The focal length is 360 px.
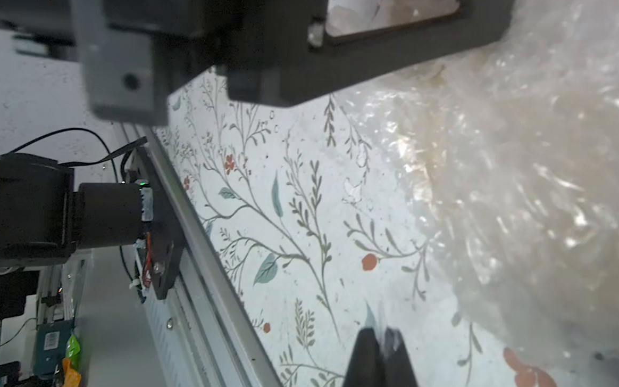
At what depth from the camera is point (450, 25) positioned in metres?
0.09

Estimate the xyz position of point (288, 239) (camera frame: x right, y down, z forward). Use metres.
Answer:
(-0.010, 0.026, 0.233)

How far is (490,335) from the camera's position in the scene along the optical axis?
12.4 cm

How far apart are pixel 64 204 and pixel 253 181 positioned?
212 mm

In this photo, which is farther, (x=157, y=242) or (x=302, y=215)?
(x=157, y=242)

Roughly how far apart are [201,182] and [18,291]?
1194mm

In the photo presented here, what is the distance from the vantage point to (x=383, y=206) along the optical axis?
0.17m

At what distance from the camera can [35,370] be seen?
0.87m

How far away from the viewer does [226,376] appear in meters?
0.29

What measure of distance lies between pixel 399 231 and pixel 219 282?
19.7 cm

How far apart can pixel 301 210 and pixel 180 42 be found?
0.495 ft

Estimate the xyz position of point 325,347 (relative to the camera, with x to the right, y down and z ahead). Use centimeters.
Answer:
(1.1, 7.5, 20.1)

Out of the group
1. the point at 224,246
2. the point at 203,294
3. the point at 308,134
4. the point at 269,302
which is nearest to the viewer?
the point at 308,134

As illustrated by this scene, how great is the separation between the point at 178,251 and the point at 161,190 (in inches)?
2.88

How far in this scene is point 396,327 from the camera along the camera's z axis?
0.526ft

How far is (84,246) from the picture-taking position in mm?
409

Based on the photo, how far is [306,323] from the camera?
0.709 ft

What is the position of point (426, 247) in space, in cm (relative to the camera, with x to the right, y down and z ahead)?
(5.0, 2.1, 14.7)

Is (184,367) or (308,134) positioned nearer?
(308,134)

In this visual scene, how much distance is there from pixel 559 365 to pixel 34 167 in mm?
413

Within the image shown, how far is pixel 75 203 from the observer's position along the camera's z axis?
15.55 inches

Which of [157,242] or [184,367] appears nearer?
[184,367]

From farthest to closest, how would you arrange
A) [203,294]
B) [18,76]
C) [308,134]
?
[18,76], [203,294], [308,134]
